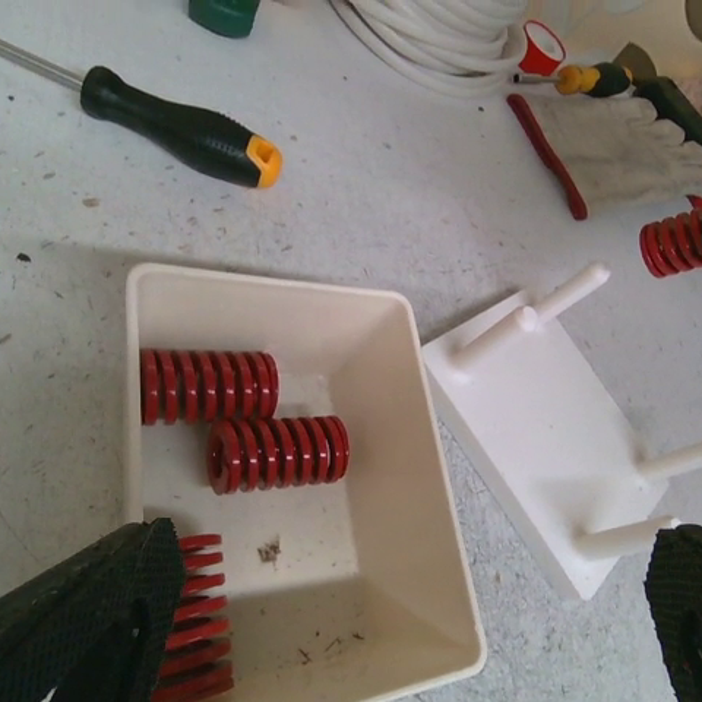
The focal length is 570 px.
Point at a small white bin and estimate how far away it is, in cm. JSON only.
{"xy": [360, 613], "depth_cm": 24.2}
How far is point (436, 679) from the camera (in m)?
0.18
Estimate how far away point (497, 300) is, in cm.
38.2
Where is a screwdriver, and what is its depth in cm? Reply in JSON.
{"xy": [214, 145], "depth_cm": 28.3}
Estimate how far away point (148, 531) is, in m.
0.09
